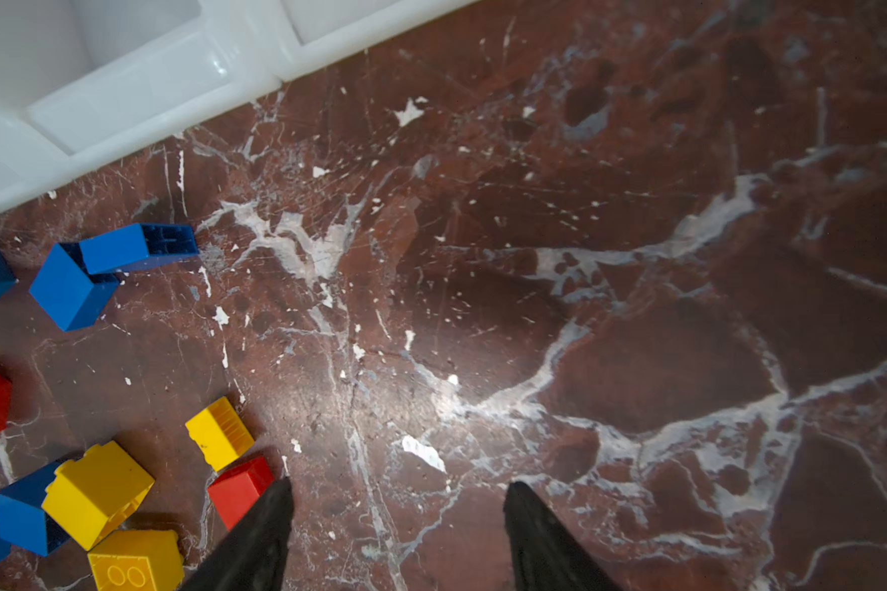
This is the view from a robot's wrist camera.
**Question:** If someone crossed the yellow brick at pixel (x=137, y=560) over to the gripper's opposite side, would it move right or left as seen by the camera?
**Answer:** right

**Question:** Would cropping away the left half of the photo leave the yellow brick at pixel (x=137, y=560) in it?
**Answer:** no

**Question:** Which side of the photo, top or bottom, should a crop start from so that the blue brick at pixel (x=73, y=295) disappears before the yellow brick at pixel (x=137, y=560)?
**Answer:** top

